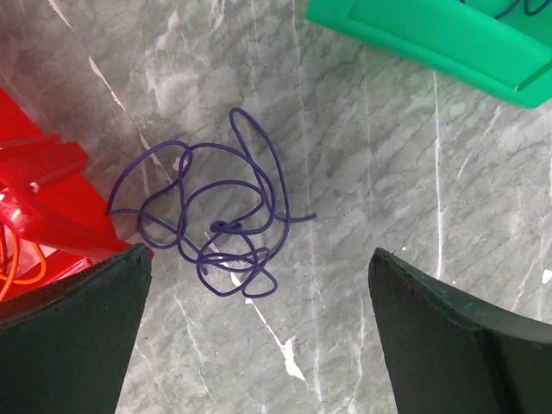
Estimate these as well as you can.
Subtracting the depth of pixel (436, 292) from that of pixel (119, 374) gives 2.3 centimetres.
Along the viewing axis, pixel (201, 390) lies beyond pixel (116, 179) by 3.8 centimetres.
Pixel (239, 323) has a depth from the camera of 21.3 centimetres.
